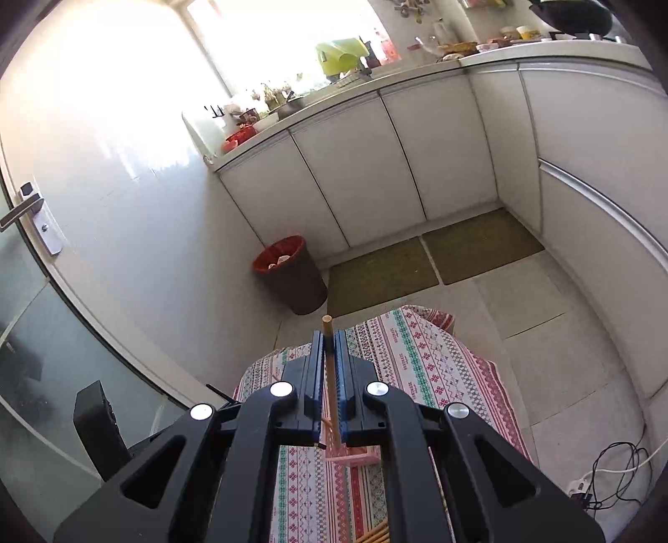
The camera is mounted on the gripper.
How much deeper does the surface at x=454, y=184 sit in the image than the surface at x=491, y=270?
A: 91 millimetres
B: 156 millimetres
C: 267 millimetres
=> B
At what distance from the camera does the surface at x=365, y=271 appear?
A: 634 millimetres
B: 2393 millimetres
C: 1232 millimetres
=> C
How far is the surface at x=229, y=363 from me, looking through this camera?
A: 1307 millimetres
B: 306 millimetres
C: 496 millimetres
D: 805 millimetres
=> D
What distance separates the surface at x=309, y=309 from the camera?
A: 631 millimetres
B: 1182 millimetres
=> B
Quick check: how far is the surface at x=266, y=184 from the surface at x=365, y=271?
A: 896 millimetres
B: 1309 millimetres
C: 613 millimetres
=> C
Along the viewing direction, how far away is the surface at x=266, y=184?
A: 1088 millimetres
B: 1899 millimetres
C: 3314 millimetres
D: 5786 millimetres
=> A
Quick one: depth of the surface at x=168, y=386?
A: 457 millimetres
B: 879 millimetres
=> A
